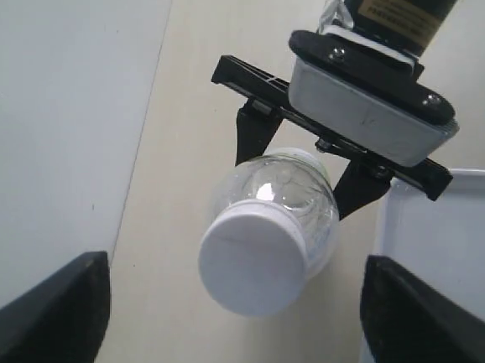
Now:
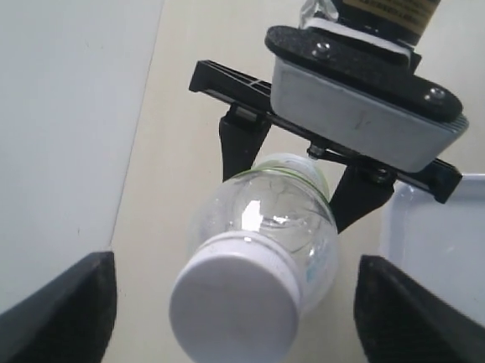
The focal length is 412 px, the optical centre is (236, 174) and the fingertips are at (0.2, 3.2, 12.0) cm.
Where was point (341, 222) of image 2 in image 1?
[342, 211]
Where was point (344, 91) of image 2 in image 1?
[354, 92]
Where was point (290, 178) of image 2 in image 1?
[300, 164]
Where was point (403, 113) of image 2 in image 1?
[403, 114]
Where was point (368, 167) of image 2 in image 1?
[369, 163]
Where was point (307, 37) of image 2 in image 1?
[325, 42]
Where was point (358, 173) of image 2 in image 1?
[360, 167]
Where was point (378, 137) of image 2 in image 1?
[381, 135]
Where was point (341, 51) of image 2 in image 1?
[354, 57]
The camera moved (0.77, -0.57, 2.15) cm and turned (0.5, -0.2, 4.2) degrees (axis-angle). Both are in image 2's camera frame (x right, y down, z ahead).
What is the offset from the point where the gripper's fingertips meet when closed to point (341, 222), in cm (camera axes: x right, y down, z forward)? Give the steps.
In image 1: (342, 211)
Lens distortion: small
With the camera's turn undone = (342, 211) rotated by (-0.5, 0.2, -4.2) degrees = (346, 207)
Disparity in y = 207 - 222 = -15 px
Pixels from centre = 207 - 174 = 33 px
Depth = (focal length * move down - pixels from centre * move ahead) / disparity = (412 * (-0.57) - 33 * 2.15) / (-15) = (-234.84 - 70.95) / (-15) = -305.79 / (-15) = 20.4 cm
Right of the camera = (x - centre x) * depth / focal length = (341 - 236) * 20.4 / 412 = 5.2 cm
Down from the camera = (y - centre y) * depth / focal length = (222 - 174) * 20.4 / 412 = 2.4 cm
Offset = (right, down, depth) - fingertips = (5.2, 2.4, 20.4) - (0.2, 3.2, 12.0) = (5.0, -0.8, 8.4) cm
Between the fingers? no
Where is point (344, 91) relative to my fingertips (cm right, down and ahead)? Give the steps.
In image 1: (354, 92)
Lens distortion: small
With the camera's turn undone = (354, 92) rotated by (-0.5, 0.2, -4.2) degrees = (349, 87)
Disparity in x = 349 - 344 = 5 px, too small to triangulate
Depth: about 12.9 cm
Right of the camera = (x - centre x) * depth / focal length = (344 - 236) * 12.9 / 412 = 3.4 cm
Down from the camera = (y - centre y) * depth / focal length = (91 - 174) * 12.9 / 412 = -2.6 cm
Offset = (right, down, depth) - fingertips = (3.4, -2.6, 12.9) - (0.2, 3.2, 12.0) = (3.2, -5.8, 0.9) cm
Between the fingers? no
